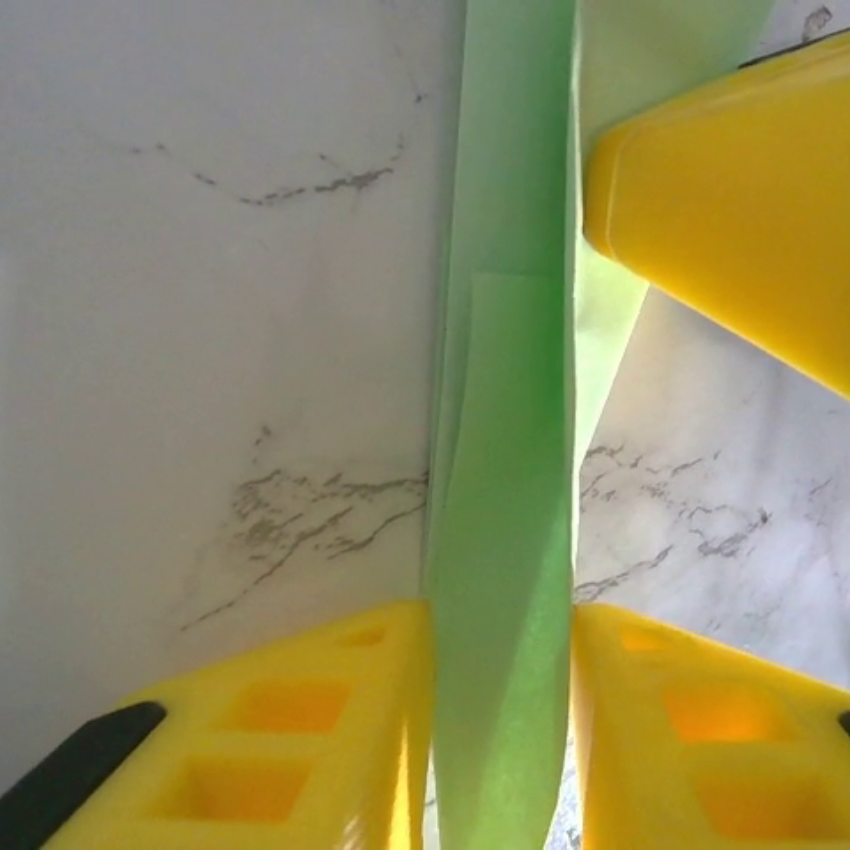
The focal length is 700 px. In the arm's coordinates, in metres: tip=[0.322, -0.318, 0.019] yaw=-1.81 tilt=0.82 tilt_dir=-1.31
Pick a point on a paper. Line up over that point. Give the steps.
Paper: at (498, 532)
Where the gripper would land: (490, 632)
Offset right in the picture ≈ 0.003 m
Offset up in the picture ≈ 0.014 m
Picture right, in the arm's axes = (cos(yaw), sin(yaw)) = (cos(-1.81), sin(-1.81)) = (-0.237, -0.972)
Picture up, in the arm's axes = (-sin(yaw), cos(yaw)) = (0.972, -0.237)
Move = offset right × picture right + offset up × picture up = 0.003 × (-0.237, -0.972) + 0.014 × (0.972, -0.237) = (0.013, -0.006) m
Target = tip + move = (0.322, -0.318) + (0.013, -0.006) = (0.335, -0.324) m
Length of the move = √(0.013² + (-0.006)²) = 0.014 m
Lined up before the move (within 0.02 m)? 0.014 < 0.02, so yes
